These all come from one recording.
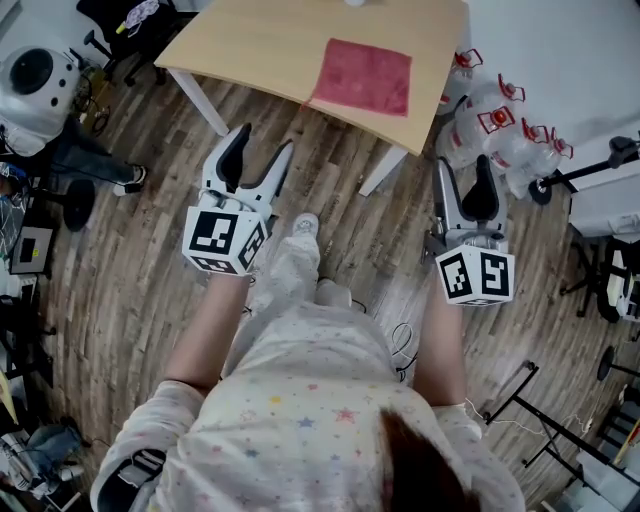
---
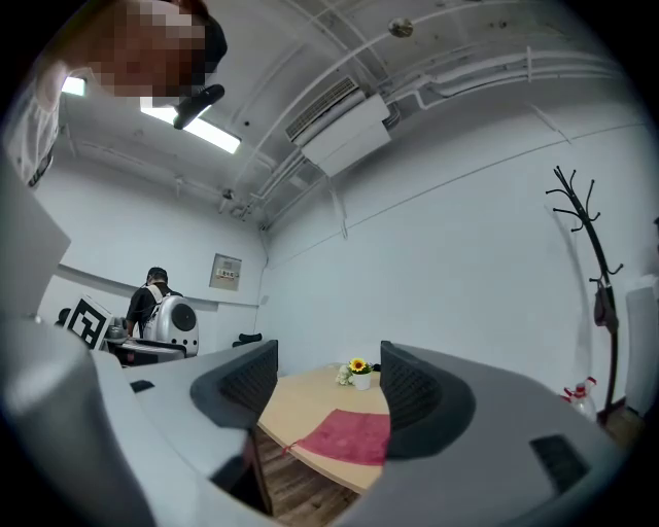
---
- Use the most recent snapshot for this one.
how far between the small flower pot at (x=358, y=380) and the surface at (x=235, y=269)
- approx. 244 centimetres
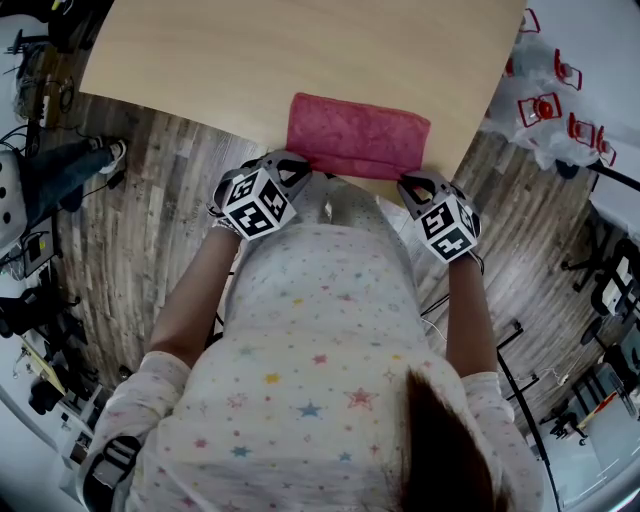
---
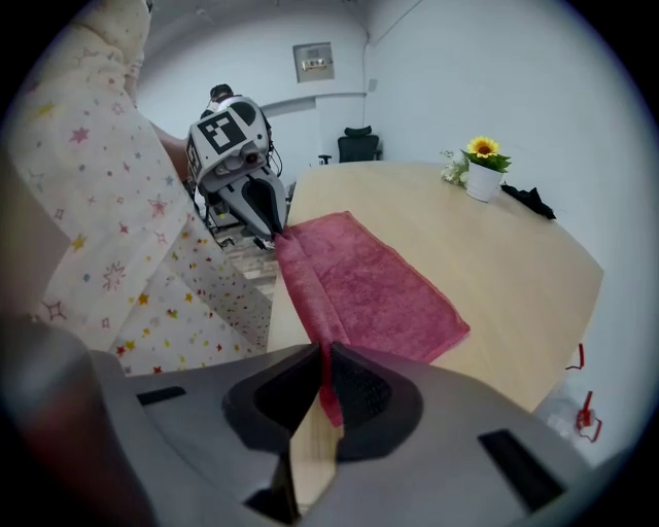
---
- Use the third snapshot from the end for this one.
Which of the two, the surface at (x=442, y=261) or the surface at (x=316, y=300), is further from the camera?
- the surface at (x=316, y=300)
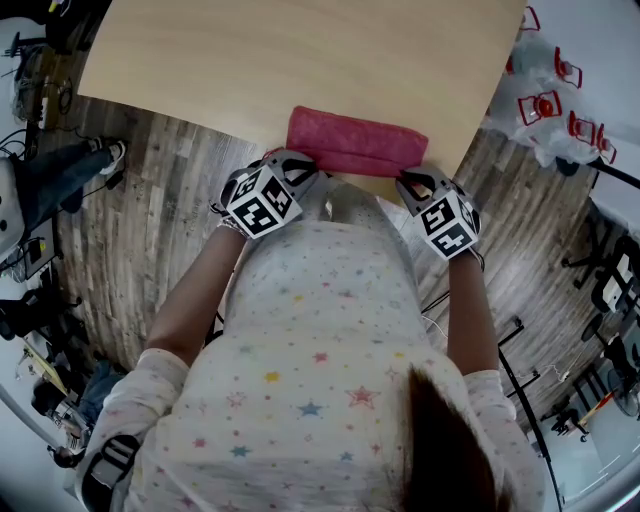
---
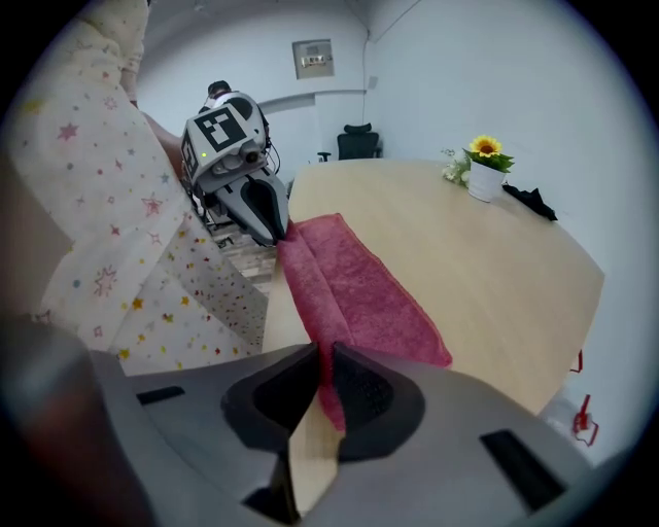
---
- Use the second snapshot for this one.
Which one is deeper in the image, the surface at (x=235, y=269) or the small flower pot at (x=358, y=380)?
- the surface at (x=235, y=269)
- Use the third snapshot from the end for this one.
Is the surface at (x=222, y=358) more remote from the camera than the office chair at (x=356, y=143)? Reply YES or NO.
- NO
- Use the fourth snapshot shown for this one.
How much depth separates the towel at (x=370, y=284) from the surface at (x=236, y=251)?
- approx. 147 centimetres
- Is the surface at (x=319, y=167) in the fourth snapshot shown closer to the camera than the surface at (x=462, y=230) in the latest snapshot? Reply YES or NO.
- NO
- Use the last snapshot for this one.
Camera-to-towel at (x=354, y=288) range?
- approx. 15 centimetres
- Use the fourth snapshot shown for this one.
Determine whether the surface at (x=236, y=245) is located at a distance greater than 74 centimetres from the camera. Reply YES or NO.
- YES
